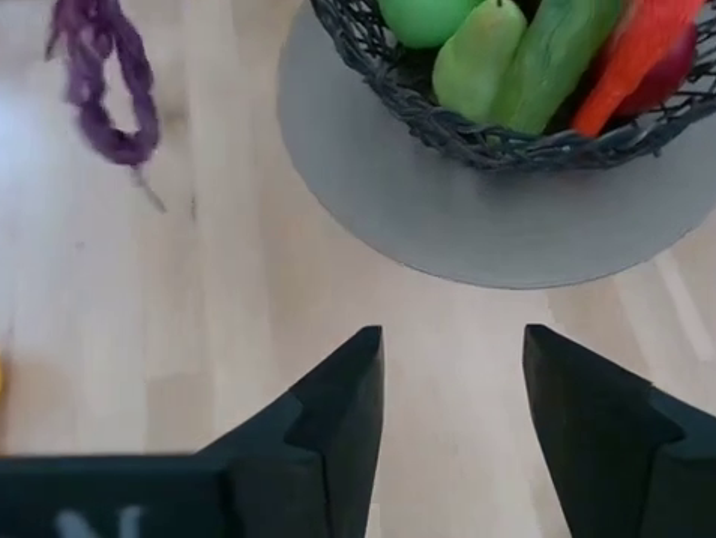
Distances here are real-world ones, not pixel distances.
> Measure point (332, 439) to point (324, 332), straight line. Use a full sentence.
Point (332, 439) and point (324, 332) are 26.9 centimeters apart.
> How far off is point (324, 332) from whoever took this picture? Use a full sentence.
The range from the camera to point (324, 332) is 33.6 centimeters.
> Point (119, 274) is it farther from camera than point (539, 453)? (yes/no)
yes
